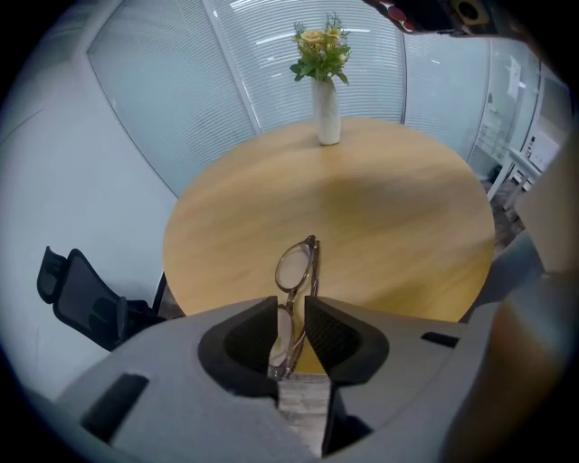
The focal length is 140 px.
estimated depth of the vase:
29.2 cm.
